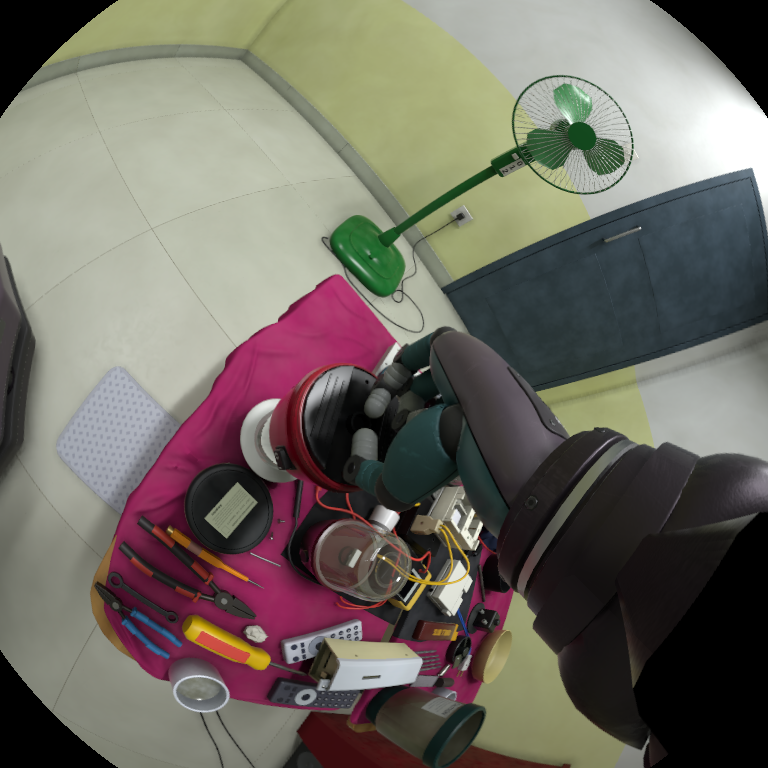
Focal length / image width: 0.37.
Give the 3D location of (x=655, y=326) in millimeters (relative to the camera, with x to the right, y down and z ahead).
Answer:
(1436, -304, 973)

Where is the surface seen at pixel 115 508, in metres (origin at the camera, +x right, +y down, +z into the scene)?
(-0.538, 0.250, 0.340)

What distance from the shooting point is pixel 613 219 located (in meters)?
0.81

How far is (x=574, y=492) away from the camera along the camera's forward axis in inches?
2.02

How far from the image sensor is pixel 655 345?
3.364 feet

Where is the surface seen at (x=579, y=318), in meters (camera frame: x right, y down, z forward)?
(1.024, -0.343, 1.202)

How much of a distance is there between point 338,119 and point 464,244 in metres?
0.99

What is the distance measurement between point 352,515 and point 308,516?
6.4 centimetres

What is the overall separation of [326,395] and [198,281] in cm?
66.7

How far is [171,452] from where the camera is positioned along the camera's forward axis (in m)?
0.21

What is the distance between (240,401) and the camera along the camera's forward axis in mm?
281

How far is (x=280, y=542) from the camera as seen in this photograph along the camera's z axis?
0.27m

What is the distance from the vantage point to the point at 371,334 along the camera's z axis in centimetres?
45.8

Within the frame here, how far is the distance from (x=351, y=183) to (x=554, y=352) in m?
1.43

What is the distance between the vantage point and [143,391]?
447mm

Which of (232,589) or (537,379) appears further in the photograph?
(537,379)

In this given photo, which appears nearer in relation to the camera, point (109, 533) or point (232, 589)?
point (232, 589)

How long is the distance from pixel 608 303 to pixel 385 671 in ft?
5.29

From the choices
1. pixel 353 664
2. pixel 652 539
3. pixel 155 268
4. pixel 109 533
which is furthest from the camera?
pixel 155 268

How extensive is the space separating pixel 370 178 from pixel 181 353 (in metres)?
1.28

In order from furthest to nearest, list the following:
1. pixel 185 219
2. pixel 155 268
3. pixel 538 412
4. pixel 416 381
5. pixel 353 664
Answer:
pixel 185 219, pixel 155 268, pixel 353 664, pixel 416 381, pixel 538 412

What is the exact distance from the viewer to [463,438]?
0.293 feet

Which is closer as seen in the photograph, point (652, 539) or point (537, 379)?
point (652, 539)
